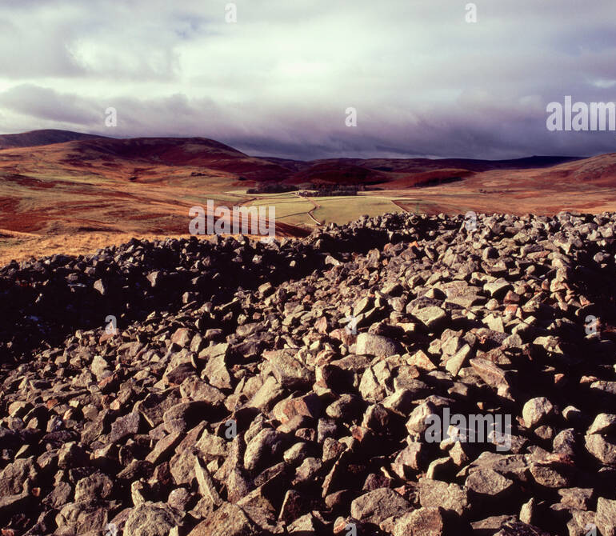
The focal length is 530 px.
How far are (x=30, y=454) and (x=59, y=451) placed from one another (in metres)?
0.74

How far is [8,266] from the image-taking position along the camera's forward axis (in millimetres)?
14446

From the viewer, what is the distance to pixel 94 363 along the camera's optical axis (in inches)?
363

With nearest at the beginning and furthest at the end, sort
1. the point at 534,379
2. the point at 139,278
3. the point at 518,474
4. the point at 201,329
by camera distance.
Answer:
the point at 518,474, the point at 534,379, the point at 201,329, the point at 139,278

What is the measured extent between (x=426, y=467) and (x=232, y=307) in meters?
6.77

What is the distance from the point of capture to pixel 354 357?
7.09 metres

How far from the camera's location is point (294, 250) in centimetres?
1649

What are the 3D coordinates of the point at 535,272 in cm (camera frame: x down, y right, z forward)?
(8, 399, 1014)

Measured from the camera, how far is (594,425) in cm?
578

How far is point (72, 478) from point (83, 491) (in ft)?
1.07

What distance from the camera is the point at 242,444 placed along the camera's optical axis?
580 cm

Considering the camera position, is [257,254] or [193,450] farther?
[257,254]

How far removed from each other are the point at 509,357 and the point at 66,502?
17.6 ft

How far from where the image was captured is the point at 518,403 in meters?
6.11

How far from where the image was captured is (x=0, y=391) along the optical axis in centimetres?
892

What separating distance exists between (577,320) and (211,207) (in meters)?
61.7

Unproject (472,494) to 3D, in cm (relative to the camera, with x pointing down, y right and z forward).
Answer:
(197, 139, 485)

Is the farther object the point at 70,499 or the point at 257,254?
the point at 257,254

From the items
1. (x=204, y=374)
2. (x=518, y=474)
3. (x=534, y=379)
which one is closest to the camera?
(x=518, y=474)

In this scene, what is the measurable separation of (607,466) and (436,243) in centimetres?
991

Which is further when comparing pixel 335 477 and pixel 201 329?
pixel 201 329

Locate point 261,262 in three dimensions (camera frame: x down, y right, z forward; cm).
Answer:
(-17, -145, 1557)

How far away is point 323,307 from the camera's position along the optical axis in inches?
402
